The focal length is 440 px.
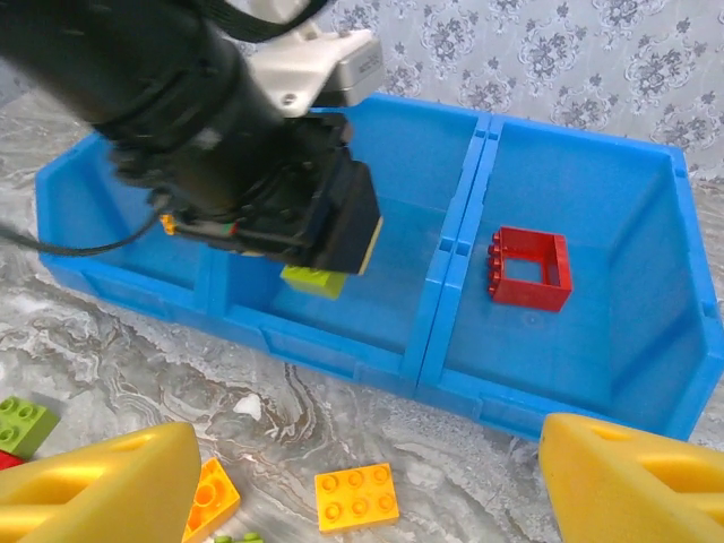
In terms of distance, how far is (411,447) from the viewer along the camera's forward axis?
1.003 ft

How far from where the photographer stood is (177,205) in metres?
0.197

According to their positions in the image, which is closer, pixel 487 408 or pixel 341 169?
pixel 341 169

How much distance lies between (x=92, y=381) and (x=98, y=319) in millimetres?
60

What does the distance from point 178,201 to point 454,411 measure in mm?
212

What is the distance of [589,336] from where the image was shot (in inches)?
14.27

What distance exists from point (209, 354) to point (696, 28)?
555 millimetres

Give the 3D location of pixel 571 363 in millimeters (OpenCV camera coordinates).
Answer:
(164, 72, 346)

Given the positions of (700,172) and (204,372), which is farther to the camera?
(700,172)

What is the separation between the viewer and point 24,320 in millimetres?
370

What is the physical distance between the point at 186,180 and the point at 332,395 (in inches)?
8.37

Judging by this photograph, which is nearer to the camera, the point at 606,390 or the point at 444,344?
the point at 444,344

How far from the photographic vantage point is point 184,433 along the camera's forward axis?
0.290 feet

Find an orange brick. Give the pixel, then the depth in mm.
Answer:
[355, 497], 267 mm

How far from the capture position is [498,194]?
417 mm

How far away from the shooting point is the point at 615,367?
1.087 feet

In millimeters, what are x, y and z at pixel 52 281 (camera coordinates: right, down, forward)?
(-284, 8, 399)

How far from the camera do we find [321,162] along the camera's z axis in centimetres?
18.1
